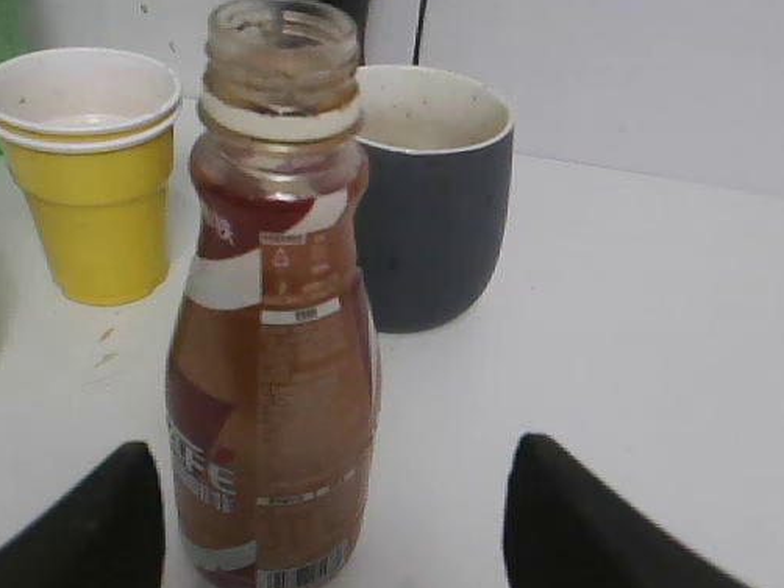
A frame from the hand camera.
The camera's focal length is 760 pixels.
**Question:** Report the cup @ [439, 131]'s offset above or below the gripper's aim line in the gripper frame. (in mm)
**Answer:** Up 19 mm.

**Question:** Does aligning the hand with the cup @ [439, 131] involve moving right? Write 1 for yes and 0 for no.
**Answer:** 1

**Question:** What is the forward (approach-axis) distance from the jaw tips to the cup @ [439, 131], in mm?
**Answer:** 236 mm.

